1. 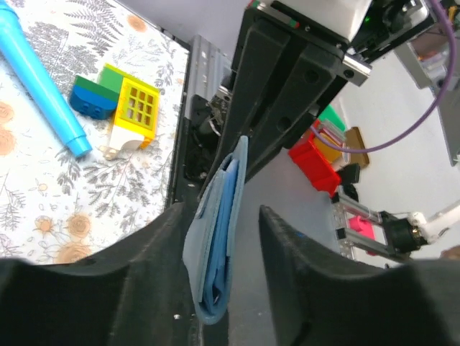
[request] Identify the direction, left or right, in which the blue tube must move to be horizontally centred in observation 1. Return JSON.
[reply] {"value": "right"}
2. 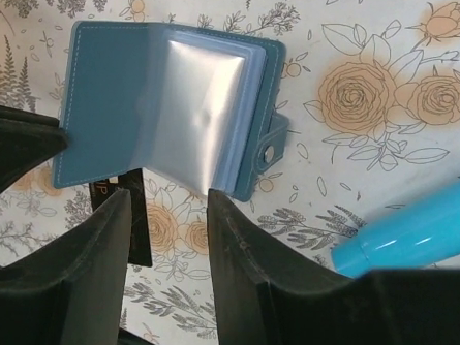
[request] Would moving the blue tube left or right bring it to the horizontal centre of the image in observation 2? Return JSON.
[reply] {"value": "left"}
